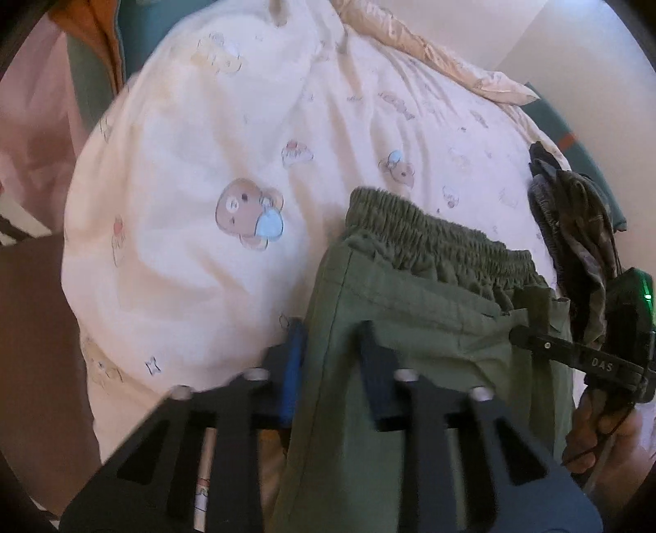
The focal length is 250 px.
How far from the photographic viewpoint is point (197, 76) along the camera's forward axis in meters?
0.127

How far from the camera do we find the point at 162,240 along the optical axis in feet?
0.406

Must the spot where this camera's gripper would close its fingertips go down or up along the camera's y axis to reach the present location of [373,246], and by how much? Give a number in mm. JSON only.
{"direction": "up", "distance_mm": 46}

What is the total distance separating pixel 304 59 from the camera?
9.46 inches

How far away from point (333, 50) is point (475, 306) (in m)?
0.463

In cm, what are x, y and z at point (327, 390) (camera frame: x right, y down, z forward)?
(-0.1, 5.6, 10.4)

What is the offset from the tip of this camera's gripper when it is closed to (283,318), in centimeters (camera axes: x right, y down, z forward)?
(-2.8, -0.1, 2.5)

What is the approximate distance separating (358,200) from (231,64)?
15.8cm

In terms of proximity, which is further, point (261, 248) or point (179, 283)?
point (261, 248)

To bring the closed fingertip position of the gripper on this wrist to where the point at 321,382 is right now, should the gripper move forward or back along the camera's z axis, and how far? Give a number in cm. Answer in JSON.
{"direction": "back", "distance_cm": 2.6}

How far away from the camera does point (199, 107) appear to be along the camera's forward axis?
5.24 inches

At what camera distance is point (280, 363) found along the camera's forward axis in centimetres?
8.8

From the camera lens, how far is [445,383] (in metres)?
0.134

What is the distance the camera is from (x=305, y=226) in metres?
0.188

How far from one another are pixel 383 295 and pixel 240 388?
9.3 centimetres

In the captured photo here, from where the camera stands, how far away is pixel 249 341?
14.0 centimetres

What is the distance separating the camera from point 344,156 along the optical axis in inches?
8.92

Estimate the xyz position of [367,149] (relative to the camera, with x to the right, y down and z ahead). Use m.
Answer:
(0.040, -0.119, 0.242)

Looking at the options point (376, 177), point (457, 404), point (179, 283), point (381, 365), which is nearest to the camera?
point (457, 404)

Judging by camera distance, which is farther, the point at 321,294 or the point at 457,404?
the point at 321,294

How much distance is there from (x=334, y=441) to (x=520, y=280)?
0.249 meters

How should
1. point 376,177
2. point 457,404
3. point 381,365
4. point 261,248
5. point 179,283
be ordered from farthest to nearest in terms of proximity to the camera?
point 376,177
point 261,248
point 179,283
point 381,365
point 457,404

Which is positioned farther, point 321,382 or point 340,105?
point 340,105

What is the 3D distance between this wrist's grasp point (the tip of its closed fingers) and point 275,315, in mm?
40

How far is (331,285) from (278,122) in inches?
6.05

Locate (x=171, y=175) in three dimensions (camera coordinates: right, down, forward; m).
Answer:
(-0.097, -0.055, 0.127)

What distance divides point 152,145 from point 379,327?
0.175 m
